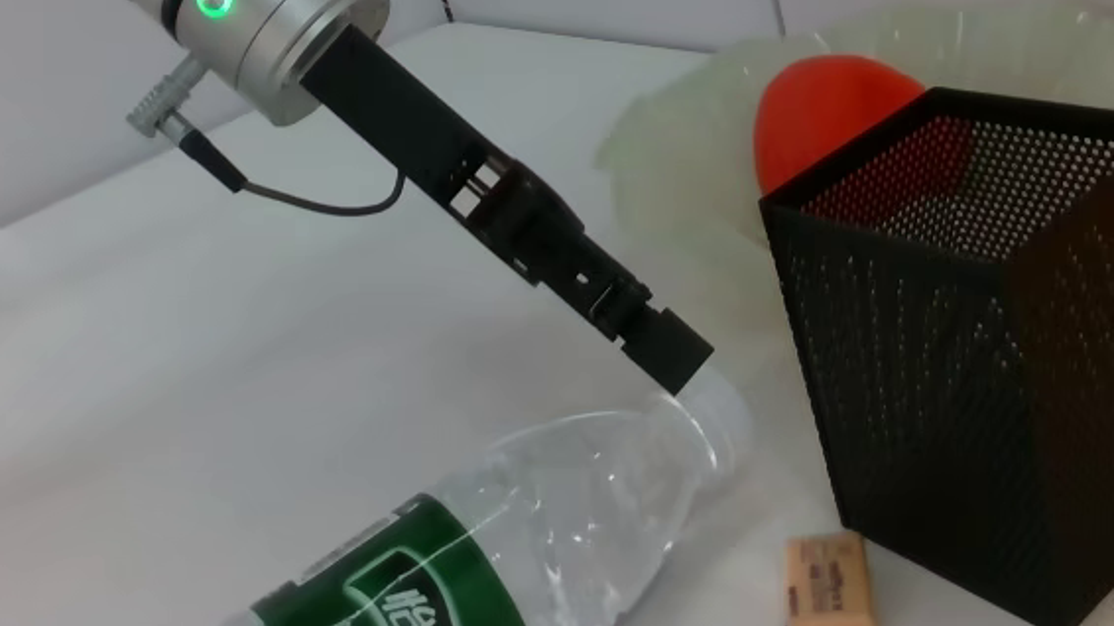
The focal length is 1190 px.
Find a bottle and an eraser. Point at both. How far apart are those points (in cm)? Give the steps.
Bottle: pixel (534, 544), depth ≈ 32.0 cm
Eraser: pixel (827, 567), depth ≈ 32.3 cm
Offset in the image plane ≈ 7.9 cm
Depth offset = 32.3 - 32.0 = 0.3 cm
Distance = √(offset in the image plane² + depth offset²) = √(7.9² + 0.3²) = 7.9 cm
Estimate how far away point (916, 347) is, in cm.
28.7
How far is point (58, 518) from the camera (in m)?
0.49
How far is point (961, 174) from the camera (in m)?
0.34
